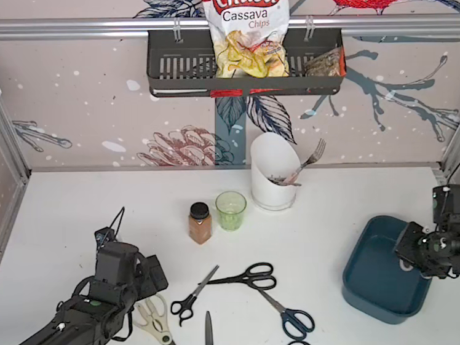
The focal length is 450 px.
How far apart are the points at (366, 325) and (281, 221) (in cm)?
32.0
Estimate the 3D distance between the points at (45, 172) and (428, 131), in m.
1.061
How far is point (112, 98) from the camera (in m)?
1.125
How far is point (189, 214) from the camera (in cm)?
101.6
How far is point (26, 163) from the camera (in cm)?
125.1
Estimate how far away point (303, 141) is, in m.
1.222
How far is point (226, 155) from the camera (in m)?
1.258
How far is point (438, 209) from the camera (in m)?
0.725
